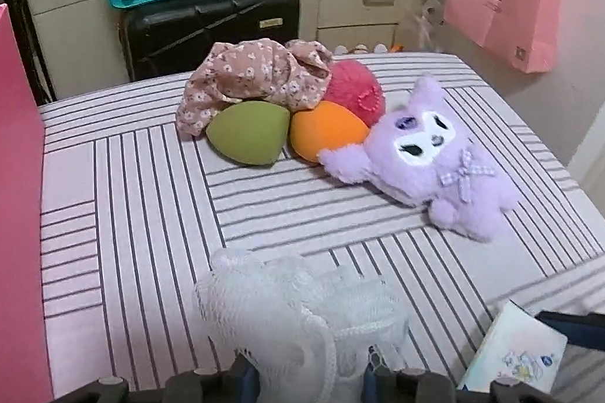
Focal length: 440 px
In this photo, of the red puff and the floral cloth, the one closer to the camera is the floral cloth.
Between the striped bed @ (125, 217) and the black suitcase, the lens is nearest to the striped bed.
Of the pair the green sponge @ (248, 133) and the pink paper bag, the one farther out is the pink paper bag.
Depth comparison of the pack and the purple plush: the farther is the purple plush.
